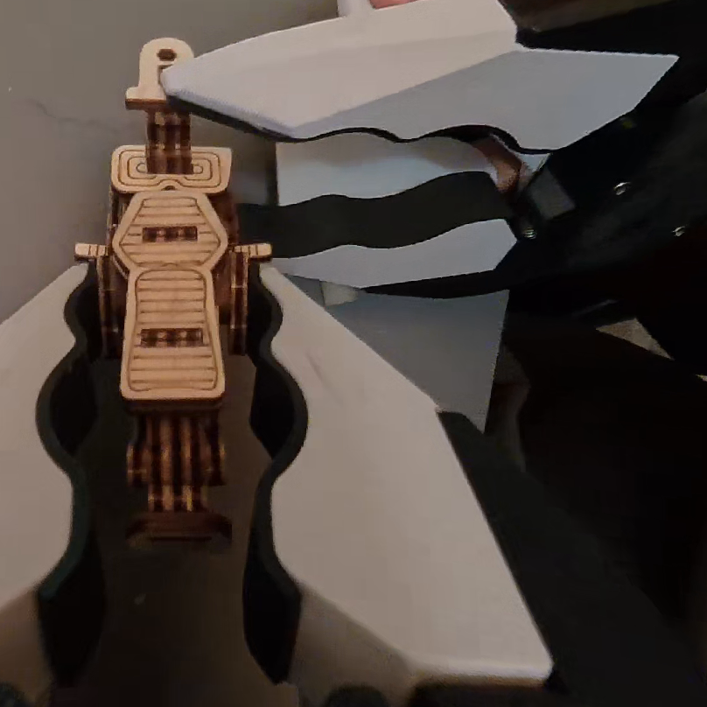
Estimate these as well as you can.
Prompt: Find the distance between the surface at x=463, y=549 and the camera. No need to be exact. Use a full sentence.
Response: In camera coordinates, the surface at x=463, y=549 has a depth of 8 cm.

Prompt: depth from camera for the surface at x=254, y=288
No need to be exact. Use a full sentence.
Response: The surface at x=254, y=288 lies at roughly 12 cm from the camera.

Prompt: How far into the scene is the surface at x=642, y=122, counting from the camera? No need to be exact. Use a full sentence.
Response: The surface at x=642, y=122 lies at roughly 18 cm from the camera.

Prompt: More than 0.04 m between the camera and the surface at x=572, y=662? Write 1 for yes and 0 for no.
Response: 1

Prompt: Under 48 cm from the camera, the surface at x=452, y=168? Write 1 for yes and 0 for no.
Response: 1

